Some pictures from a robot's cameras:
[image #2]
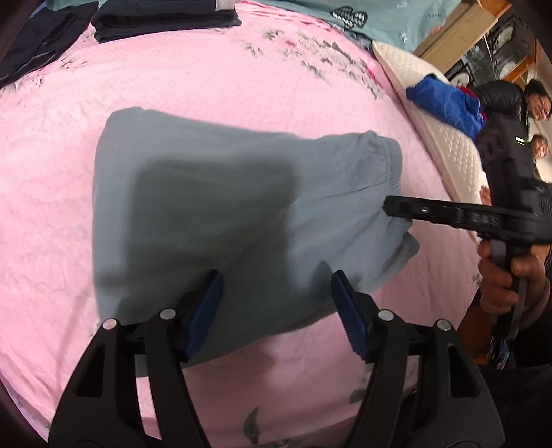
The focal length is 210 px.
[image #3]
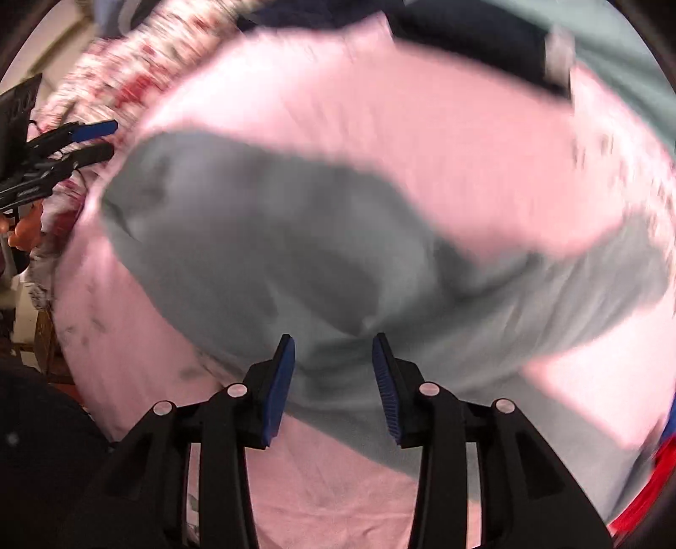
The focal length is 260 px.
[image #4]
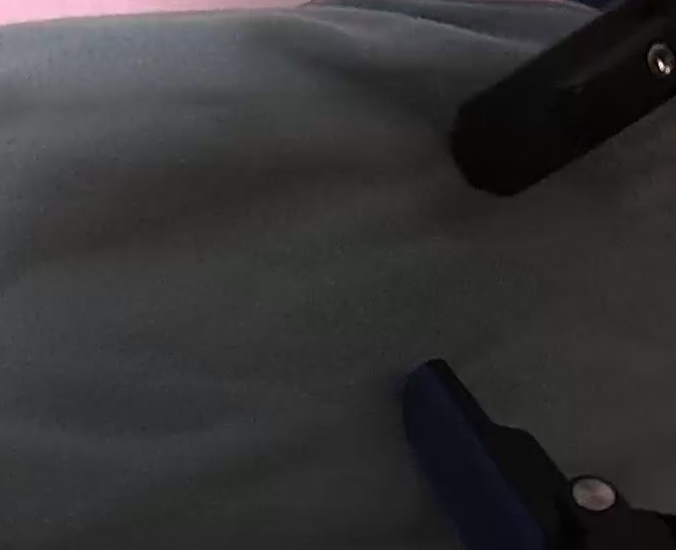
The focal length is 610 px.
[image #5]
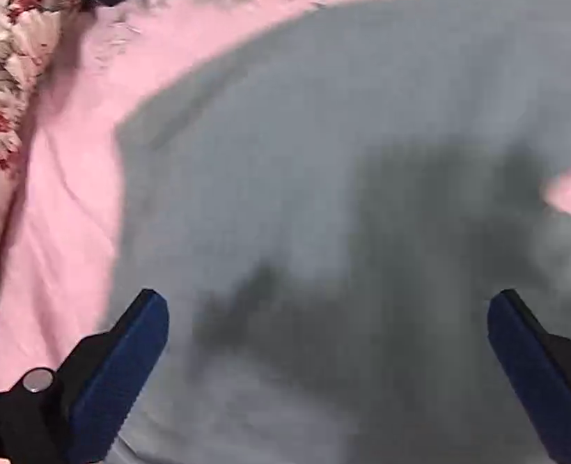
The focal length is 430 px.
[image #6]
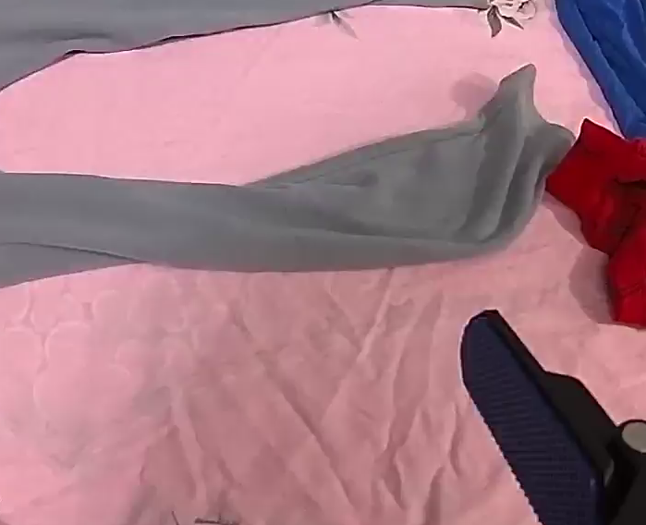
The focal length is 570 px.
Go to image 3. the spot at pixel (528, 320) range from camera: 12.9 cm
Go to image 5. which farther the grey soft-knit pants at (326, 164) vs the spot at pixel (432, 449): the grey soft-knit pants at (326, 164)
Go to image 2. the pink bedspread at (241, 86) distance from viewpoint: 20.9 cm
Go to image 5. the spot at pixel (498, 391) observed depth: 16.2 cm
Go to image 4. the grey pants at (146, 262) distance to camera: 10.9 cm
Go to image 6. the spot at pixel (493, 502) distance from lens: 28.8 cm
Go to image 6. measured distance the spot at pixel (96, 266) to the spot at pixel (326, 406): 15.8 cm
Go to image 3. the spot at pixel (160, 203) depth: 20.2 cm
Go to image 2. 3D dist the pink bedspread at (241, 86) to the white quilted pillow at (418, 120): 49.9 cm
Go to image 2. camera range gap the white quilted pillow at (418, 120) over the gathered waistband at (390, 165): 26.1 cm
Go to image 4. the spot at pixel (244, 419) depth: 10.8 cm
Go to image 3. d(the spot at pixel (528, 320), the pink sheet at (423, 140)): 15.6 cm
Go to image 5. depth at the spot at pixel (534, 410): 8.2 cm
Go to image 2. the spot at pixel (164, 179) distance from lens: 11.8 cm
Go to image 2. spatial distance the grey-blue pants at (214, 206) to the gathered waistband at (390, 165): 16.0 cm
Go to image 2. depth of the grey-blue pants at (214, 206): 12.3 cm
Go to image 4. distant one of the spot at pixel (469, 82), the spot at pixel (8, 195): the spot at pixel (469, 82)
